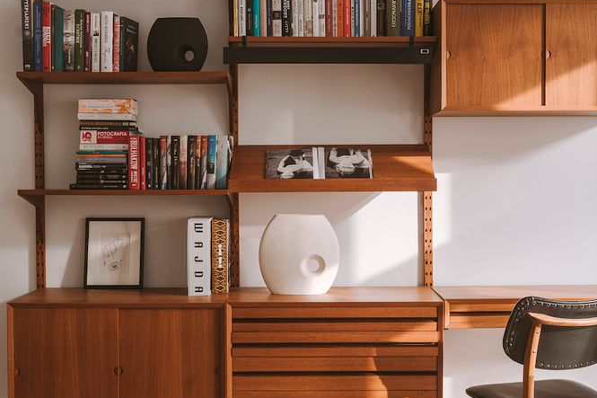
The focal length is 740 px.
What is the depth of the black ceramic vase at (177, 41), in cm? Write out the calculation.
Endpoints: (146, 44), (208, 44)
Actual size ≈ 24.6 cm
Size in pixels = 208 − 146 = 62 px
Distance from the camera = focal length × actual size / size in pixels = 740 × 24.6 / 62 = 293.6 cm
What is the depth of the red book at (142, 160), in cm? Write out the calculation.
Endpoints: (142, 136), (143, 191)
Actual size ≈ 21.5 cm
Size in pixels = √((143 − 142)² + (191 − 136)²) = 55 px
Distance from the camera = focal length × actual size / size in pixels = 740 × 21.5 / 55 = 289.3 cm
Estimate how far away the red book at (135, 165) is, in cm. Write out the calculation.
Endpoints: (134, 133), (134, 190)
Actual size ≈ 22.2 cm
Size in pixels = 190 − 133 = 57 px
Distance from the camera = focal length × actual size / size in pixels = 740 × 22.2 / 57 = 288.2 cm
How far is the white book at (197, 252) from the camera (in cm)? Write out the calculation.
Endpoints: (199, 217), (198, 296)
Actual size ≈ 31.0 cm
Size in pixels = √((199 − 198)² + (296 − 217)²) = 79 px
Distance from the camera = focal length × actual size / size in pixels = 740 × 31.0 / 79 = 290.4 cm
